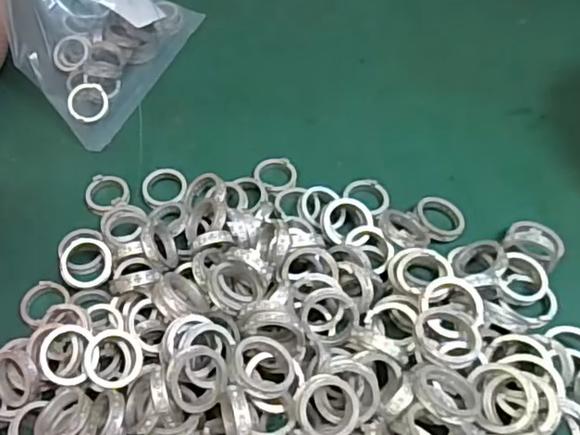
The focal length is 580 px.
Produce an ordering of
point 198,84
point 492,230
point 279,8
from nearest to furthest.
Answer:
point 492,230
point 198,84
point 279,8

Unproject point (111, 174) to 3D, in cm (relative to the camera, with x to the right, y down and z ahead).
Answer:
(-10.4, -2.5, 32.7)

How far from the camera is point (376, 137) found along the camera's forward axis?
36.0 cm

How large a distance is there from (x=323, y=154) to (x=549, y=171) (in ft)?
0.396

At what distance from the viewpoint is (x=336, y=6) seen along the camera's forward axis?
0.432 m

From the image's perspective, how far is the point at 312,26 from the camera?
1.368 feet

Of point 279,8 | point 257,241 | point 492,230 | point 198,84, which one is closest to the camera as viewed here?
point 257,241

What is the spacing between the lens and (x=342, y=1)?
1.430 ft

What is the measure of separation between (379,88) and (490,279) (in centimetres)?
15.5

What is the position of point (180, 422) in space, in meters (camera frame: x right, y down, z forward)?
(-0.044, 0.081, 0.231)

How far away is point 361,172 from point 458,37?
0.144 meters

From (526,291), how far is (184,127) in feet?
0.673

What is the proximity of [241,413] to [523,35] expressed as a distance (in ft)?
1.078

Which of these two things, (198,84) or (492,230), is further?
(198,84)

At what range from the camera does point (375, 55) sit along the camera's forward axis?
40.4cm

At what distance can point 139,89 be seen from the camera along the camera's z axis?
373 mm

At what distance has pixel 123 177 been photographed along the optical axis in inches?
12.85

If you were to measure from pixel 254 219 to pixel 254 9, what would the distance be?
20.5 cm

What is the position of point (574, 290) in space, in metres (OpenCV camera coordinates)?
(0.129, 0.033, 0.302)

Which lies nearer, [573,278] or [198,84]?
[573,278]

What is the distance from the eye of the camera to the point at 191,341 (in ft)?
0.785

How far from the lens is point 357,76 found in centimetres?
39.0
